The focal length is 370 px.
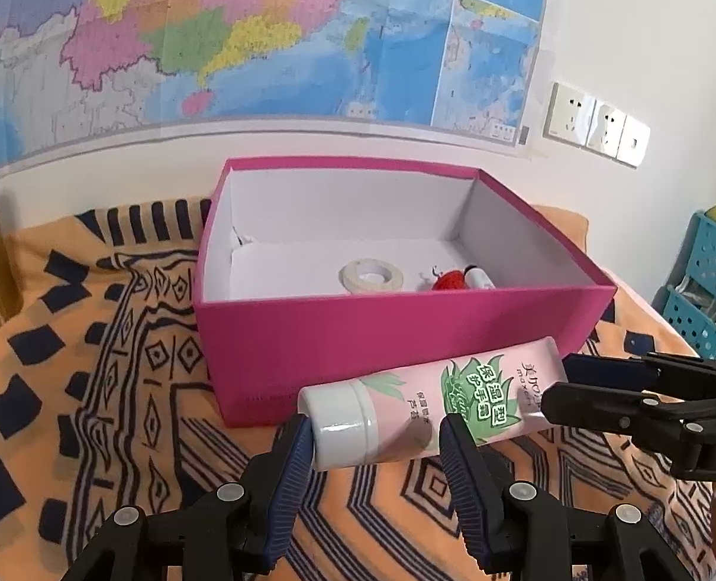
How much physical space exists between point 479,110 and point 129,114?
419mm

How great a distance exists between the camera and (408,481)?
0.660 feet

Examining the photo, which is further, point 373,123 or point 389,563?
point 373,123

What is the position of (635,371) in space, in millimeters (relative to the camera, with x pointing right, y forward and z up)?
(153, 155, -41)

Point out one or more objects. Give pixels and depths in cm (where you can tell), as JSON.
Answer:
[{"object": "wall map", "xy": [235, 15]}, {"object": "pink box", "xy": [406, 340], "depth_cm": 20.6}, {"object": "tape roll", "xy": [372, 275], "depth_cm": 37.9}, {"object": "red toy", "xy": [446, 282]}, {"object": "hand cream tube", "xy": [424, 405], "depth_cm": 13.0}]

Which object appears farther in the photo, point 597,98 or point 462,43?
point 597,98

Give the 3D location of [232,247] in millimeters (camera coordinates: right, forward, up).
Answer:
(-137, 383, 49)

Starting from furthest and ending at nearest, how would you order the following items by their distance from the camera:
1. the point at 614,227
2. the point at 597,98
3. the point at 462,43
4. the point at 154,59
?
1. the point at 614,227
2. the point at 597,98
3. the point at 462,43
4. the point at 154,59

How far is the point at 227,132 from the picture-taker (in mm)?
365

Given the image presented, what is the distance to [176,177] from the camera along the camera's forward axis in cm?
37.7

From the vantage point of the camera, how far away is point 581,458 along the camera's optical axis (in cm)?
21.6

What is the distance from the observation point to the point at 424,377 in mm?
139

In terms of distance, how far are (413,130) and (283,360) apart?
1.107ft

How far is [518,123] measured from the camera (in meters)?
0.427

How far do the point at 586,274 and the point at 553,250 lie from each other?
0.045 m

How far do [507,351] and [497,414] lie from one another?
0.120 feet

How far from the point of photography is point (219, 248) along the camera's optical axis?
0.269 meters

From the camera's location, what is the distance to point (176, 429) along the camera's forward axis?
0.210 m
